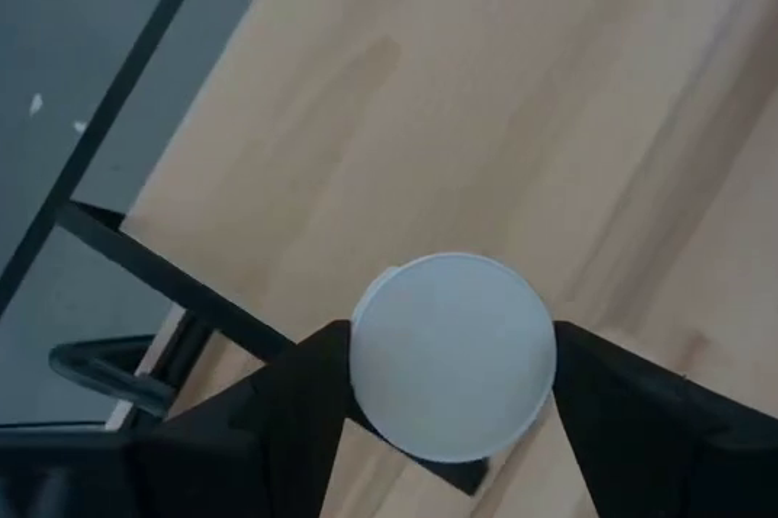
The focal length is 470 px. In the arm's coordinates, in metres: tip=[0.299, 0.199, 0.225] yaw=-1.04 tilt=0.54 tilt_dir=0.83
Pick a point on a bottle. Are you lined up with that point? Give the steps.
Bottle: pixel (453, 357)
Spot straight below the gripper: (458, 347)
Offset right in the picture ≈ 0.000 m
Offset up in the picture ≈ -0.001 m
Picture right, in the arm's axes = (cos(yaw), sin(yaw)) = (cos(-1.04), sin(-1.04)) = (0.506, -0.862)
Picture up, in the arm's axes = (-sin(yaw), cos(yaw)) = (0.862, 0.506)
Move = offset right · picture right + offset up · picture up = 0.000 · (0.506, -0.862) + (-0.001) · (0.862, 0.506) = (-0.001, -0.001) m
New position = tip + move = (0.299, 0.199) + (-0.001, -0.001) = (0.298, 0.198) m
Length of the move = √((-0.001)² + (-0.001)²) = 0.001 m
Lined up (within 0.02 m)? 0.001 < 0.02, so yes
